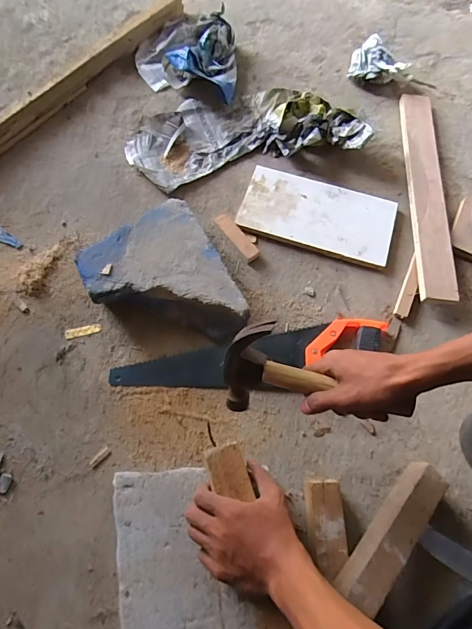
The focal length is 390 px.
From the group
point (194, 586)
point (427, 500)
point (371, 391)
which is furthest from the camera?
point (427, 500)

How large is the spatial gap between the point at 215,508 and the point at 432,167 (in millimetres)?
693

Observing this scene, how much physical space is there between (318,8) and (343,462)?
3.191ft

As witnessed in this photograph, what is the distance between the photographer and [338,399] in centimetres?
40.3

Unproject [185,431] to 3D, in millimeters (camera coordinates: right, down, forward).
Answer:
(-76, 176, 584)

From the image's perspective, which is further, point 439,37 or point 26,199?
point 439,37

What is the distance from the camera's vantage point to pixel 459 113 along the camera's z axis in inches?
31.95

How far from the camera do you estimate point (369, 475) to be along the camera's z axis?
1.870 ft

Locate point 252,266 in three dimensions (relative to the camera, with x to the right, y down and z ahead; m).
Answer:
(0.029, -0.085, 0.681)

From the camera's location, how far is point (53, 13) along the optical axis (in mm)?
866

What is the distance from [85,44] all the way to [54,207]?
40.8 centimetres

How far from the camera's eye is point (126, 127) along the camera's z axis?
0.773 m

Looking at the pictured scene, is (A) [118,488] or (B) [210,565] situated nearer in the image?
(B) [210,565]

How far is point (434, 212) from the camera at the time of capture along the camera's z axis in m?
0.681

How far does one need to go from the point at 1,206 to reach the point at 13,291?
178 mm

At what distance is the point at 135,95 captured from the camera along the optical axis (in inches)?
31.50

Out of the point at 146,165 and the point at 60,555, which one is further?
the point at 146,165

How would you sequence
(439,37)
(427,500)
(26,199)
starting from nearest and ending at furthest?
(427,500) → (26,199) → (439,37)

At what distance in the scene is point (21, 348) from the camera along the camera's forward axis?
2.047 feet

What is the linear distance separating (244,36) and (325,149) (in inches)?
13.69

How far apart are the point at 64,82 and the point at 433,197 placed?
0.735 meters

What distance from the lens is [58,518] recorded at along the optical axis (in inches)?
21.36

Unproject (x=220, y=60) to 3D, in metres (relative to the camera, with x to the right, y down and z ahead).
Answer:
(-0.032, -0.522, 0.798)
